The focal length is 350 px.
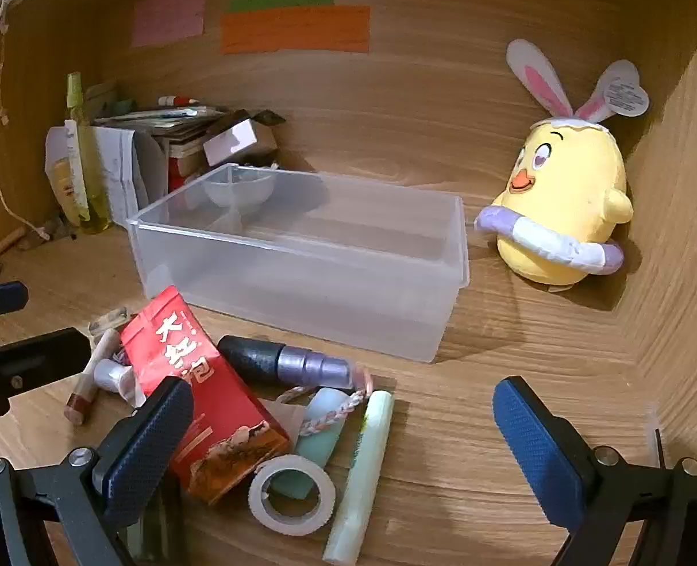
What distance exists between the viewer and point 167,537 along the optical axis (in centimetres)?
11.6

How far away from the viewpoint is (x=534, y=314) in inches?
11.98

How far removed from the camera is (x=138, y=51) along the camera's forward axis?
41.3 centimetres

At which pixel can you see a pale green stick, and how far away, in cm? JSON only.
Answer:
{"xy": [362, 474], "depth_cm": 16.1}

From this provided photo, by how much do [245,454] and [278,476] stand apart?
25mm

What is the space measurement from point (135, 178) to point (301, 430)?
1.141ft

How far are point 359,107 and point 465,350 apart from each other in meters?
0.325

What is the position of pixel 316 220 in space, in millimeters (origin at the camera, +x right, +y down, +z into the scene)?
(-35, -68, 383)

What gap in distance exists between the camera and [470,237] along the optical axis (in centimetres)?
43.4

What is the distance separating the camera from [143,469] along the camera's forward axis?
0.221ft

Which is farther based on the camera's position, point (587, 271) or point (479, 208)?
point (479, 208)

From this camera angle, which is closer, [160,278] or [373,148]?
[160,278]

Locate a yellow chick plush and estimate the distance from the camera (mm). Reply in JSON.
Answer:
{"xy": [561, 203], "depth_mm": 272}

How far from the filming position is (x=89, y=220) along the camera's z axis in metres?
0.383

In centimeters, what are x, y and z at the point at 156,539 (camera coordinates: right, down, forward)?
(-8.7, 11.7, 11.2)

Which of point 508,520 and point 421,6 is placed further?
point 421,6

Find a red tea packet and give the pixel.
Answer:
[199, 393]

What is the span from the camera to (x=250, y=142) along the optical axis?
0.394 metres

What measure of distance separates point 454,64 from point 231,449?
442mm

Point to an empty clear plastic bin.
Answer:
(303, 256)

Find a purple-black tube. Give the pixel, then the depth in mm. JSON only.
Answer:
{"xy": [286, 359], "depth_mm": 209}

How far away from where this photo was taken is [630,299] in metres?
0.277

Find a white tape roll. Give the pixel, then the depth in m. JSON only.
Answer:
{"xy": [291, 497], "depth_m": 0.158}
